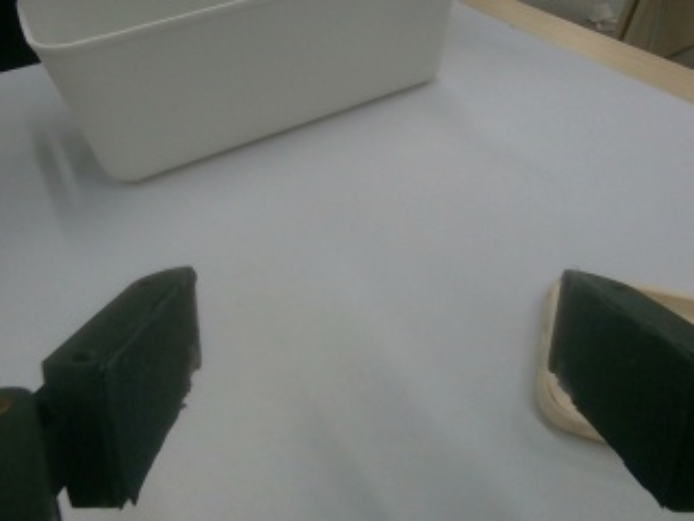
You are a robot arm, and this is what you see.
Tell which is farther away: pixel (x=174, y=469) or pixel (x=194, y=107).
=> Pixel (x=194, y=107)
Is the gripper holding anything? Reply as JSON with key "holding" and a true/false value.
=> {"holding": false}
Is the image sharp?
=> No, the image looks somewhat soft and grainy.
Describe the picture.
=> Two dark gripper fingers are open above a pale surface, with a white bin at the back and a light wooden tray partly hidden at the right.
